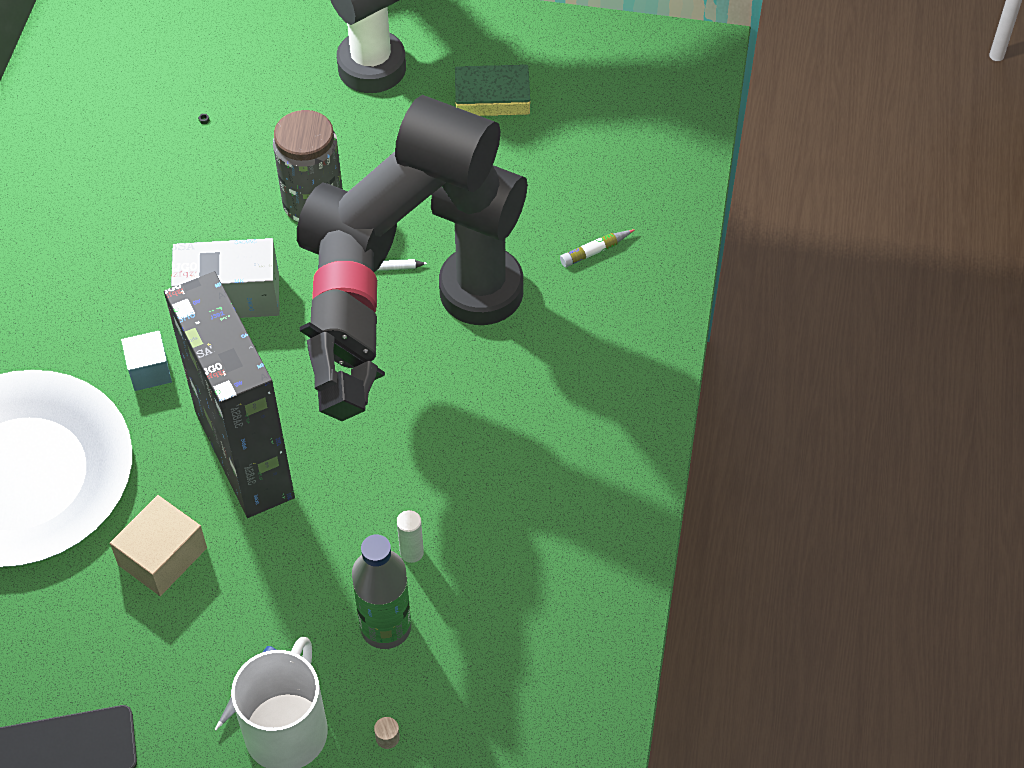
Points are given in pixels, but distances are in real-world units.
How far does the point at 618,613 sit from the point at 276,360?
1.723 feet

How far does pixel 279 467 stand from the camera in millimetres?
2039

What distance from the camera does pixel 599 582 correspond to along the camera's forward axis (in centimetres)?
204.6

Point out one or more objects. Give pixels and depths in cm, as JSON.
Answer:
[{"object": "box", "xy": [236, 271], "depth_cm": 219.7}, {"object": "mug", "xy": [280, 703], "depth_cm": 196.0}]

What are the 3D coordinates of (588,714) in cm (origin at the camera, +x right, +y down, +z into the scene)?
(8.2, 35.3, 195.8)

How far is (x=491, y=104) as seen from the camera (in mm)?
2413

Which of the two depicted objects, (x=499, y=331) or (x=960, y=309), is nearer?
(x=499, y=331)

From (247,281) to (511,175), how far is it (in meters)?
0.350

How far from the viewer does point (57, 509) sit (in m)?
2.093

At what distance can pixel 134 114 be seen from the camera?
2.433 meters

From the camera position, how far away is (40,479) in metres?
2.115

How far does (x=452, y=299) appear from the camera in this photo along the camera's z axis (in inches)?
87.48

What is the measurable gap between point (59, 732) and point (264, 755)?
227 millimetres

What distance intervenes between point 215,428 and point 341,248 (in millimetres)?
243

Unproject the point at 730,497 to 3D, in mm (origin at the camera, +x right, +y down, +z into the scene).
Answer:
(354, 184, 2976)

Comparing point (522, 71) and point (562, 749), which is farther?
point (522, 71)

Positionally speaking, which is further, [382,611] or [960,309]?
[960,309]

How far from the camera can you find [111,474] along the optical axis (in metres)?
2.106
